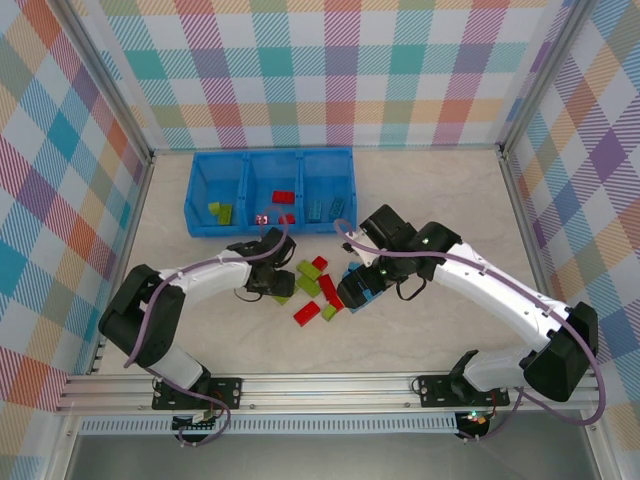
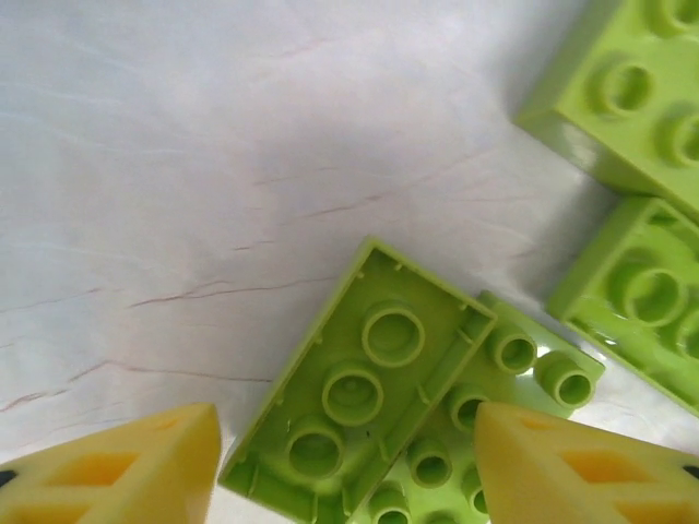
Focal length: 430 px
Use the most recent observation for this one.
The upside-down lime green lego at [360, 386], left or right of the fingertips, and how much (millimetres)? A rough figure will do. right 3
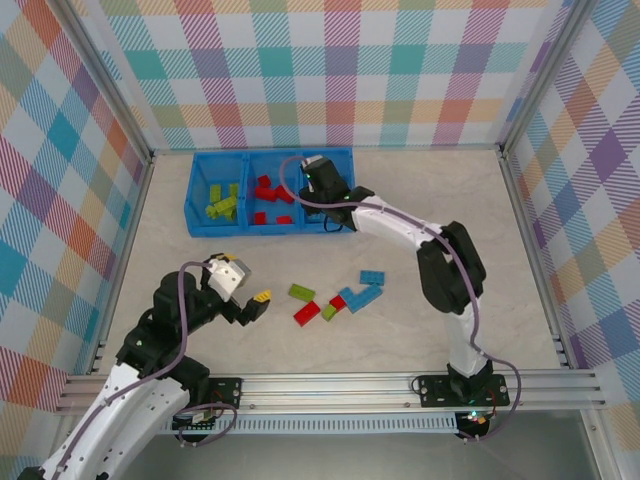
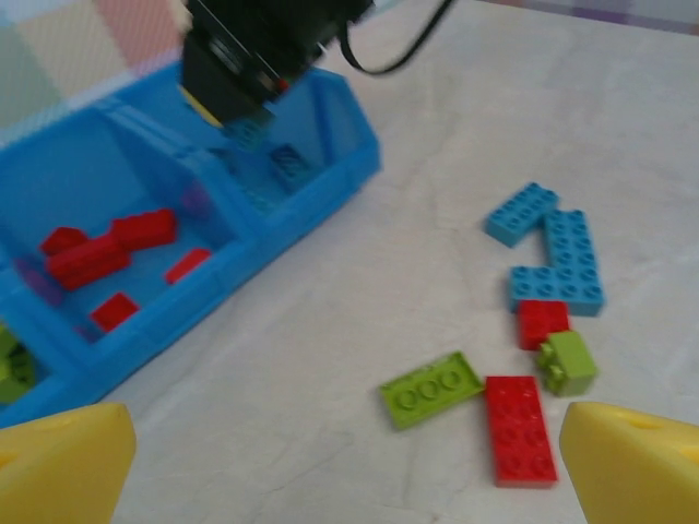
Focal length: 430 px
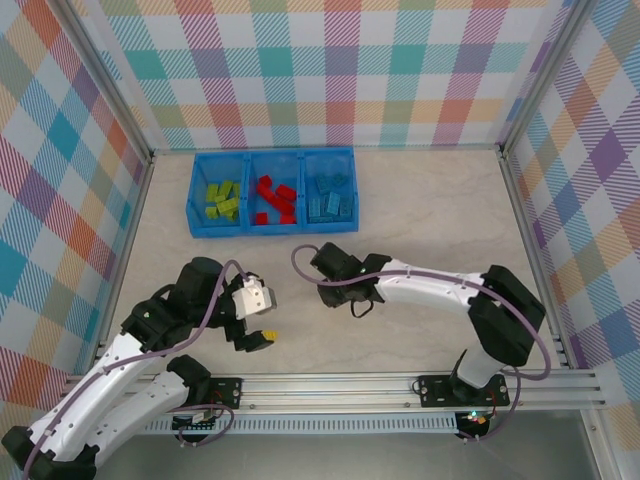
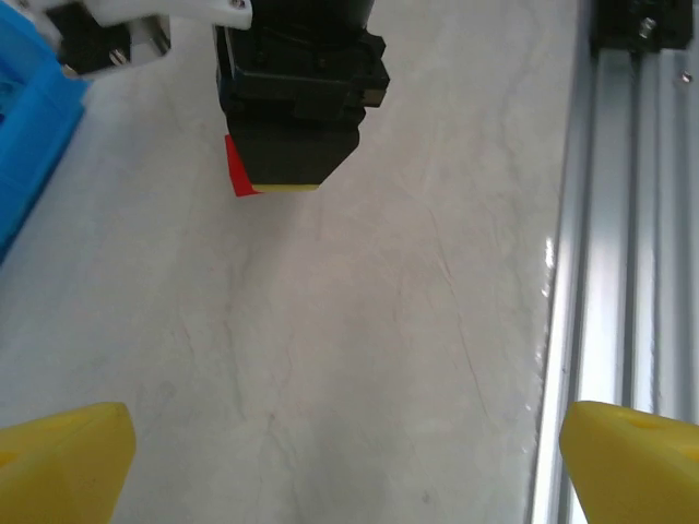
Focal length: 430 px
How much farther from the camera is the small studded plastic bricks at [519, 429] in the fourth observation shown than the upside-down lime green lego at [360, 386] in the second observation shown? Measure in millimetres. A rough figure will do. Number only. 157
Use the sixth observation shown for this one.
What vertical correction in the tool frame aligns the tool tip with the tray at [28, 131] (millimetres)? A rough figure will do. up 24
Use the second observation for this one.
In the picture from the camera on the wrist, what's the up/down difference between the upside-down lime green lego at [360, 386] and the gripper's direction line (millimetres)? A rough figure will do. up 3
